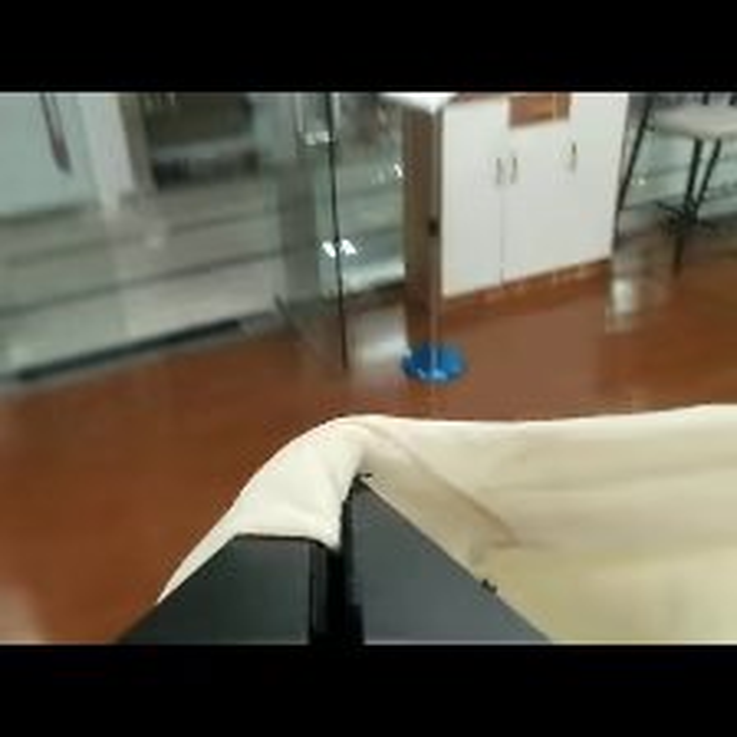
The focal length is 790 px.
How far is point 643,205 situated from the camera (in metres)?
3.38

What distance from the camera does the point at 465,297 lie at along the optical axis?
275.9cm
